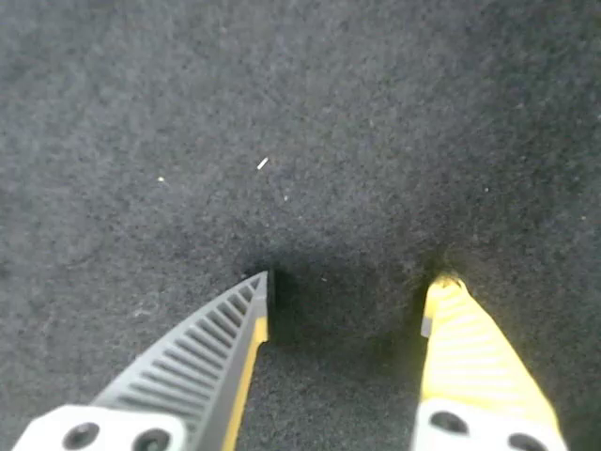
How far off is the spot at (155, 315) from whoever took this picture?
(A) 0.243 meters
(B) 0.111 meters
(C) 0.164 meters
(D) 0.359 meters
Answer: B
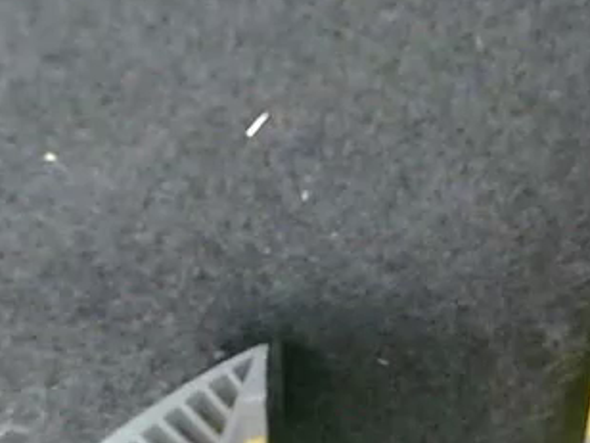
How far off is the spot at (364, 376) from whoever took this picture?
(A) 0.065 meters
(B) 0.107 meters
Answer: B
